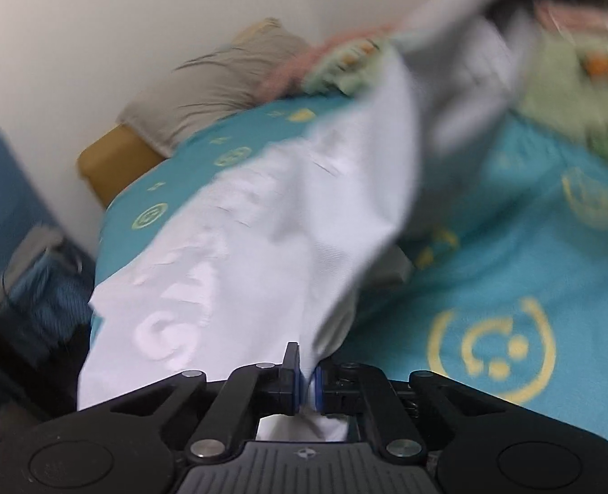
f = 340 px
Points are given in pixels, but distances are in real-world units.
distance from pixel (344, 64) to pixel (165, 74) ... 64 cm
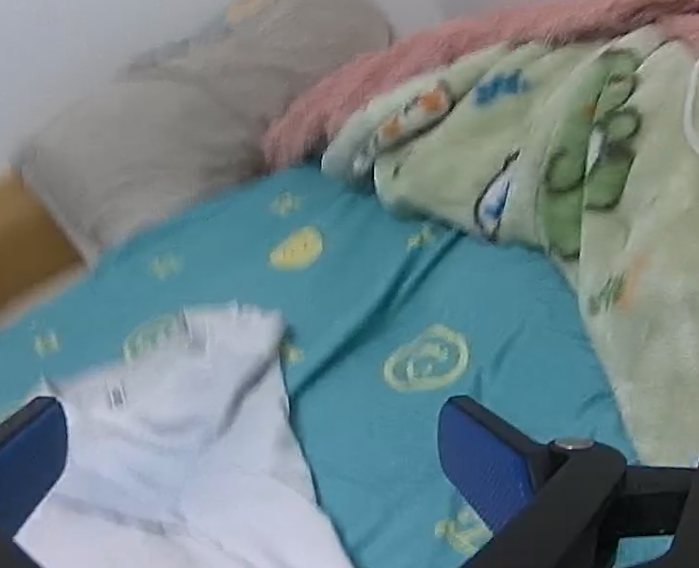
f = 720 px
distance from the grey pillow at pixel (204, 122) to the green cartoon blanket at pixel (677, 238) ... 88 cm
